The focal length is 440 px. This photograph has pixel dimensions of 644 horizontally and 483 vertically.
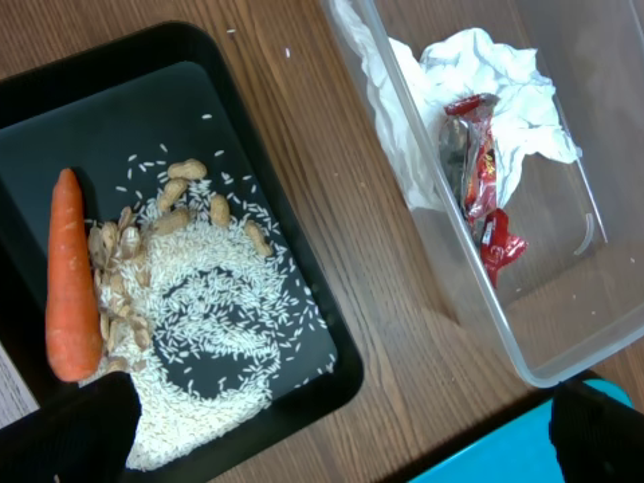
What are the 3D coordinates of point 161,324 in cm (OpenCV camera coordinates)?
(-11.1, 5.8, 31.0)

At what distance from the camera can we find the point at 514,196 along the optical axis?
359mm

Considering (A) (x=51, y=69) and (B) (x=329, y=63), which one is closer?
(A) (x=51, y=69)

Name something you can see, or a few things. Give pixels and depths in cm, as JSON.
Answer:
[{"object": "carrot", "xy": [71, 274], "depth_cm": 27.9}, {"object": "red wrapper", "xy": [486, 176], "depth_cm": 29.3}, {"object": "black tray", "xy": [10, 161], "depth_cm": 28.9}]

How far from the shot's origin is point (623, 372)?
0.390m

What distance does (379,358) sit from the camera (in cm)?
34.4

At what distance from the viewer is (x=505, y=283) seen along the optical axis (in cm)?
36.2

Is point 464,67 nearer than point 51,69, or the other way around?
point 51,69

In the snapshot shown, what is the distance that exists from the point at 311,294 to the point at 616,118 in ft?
0.896

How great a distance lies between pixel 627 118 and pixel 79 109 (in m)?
0.392

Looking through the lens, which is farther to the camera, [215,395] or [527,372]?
[215,395]

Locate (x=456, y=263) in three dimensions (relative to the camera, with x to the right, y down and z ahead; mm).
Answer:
(97, 16, 308)

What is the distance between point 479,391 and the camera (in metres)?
0.362

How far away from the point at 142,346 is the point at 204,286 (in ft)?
0.189

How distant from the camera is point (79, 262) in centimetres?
28.1

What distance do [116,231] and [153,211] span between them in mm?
27

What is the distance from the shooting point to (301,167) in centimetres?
32.4

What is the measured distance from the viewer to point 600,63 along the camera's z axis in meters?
0.318
